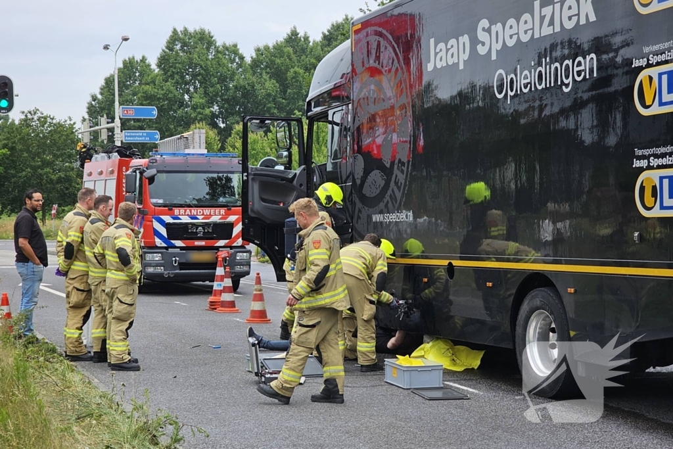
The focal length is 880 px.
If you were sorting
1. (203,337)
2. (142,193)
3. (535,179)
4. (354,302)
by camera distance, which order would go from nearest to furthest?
(535,179)
(354,302)
(203,337)
(142,193)

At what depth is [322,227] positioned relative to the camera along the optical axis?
25.1 feet

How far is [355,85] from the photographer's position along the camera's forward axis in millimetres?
10500

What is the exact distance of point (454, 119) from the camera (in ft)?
28.4

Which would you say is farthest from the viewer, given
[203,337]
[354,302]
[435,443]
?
[203,337]

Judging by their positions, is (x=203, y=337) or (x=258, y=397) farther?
(x=203, y=337)

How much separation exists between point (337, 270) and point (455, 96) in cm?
226

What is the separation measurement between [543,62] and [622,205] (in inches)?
63.8

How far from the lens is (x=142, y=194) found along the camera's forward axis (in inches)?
726

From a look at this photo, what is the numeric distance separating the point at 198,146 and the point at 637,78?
55.1 feet

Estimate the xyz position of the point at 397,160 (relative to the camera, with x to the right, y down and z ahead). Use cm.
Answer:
(66, -70, 959)

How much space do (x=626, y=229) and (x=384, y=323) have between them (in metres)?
4.16

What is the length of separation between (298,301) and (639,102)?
10.4 feet

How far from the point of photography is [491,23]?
816 cm

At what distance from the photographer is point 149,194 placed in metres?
18.4

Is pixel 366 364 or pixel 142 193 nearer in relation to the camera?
pixel 366 364

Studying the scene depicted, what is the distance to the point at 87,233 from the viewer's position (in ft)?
32.7

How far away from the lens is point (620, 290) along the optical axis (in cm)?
654

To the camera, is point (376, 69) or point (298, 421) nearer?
point (298, 421)

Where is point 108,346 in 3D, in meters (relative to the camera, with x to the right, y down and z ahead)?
(-2.47, 1.32, 9.55)

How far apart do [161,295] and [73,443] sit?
44.3 ft

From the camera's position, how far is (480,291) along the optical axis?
8250 mm

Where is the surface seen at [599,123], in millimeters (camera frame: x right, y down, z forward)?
(2024, -778, 6785)
